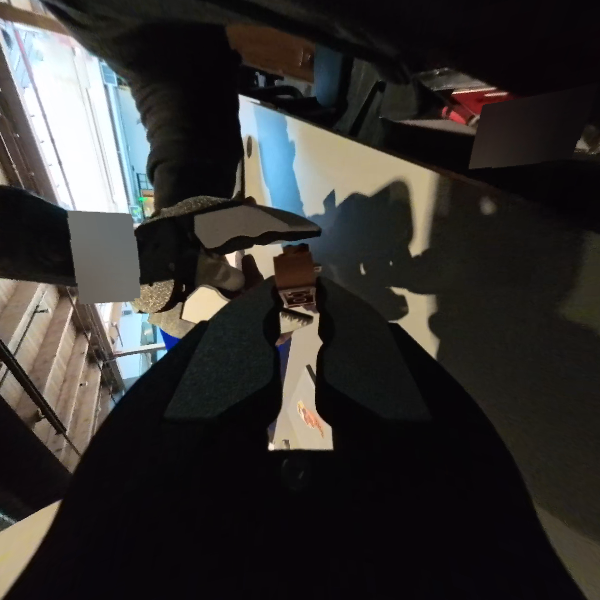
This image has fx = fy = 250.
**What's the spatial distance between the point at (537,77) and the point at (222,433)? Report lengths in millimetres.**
190

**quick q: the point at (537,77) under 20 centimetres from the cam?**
yes

